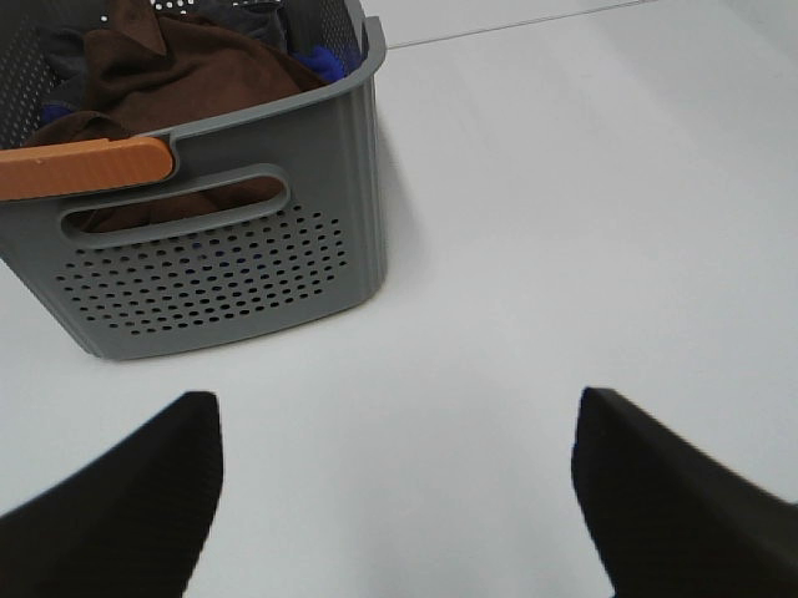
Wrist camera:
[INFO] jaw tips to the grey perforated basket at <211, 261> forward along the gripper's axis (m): 0.246
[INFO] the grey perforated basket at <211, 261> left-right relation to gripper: left
